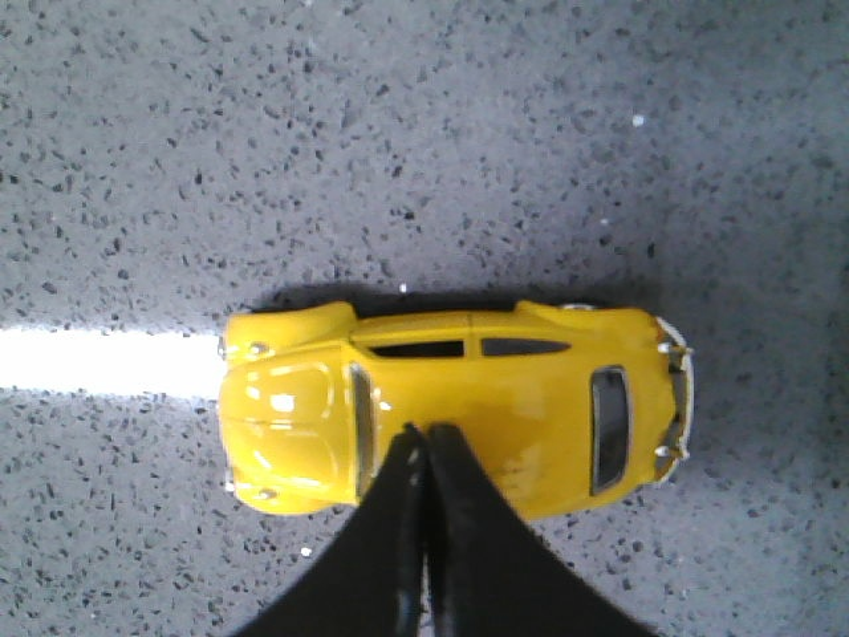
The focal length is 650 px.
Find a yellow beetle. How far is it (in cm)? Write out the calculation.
Location: (567, 397)
Edges: (219, 404), (691, 414)
Span in pixels = sqrt((691 - 219)**2 + (414 - 404)**2) = 472 px
Physical span ~ 10.2 cm
Distance from the camera = focal length * physical span / span in pixels = 650 * 10.2 / 472 = 14.0 cm
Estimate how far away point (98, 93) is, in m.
0.157
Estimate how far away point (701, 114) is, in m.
0.156
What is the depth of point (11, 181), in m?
0.161
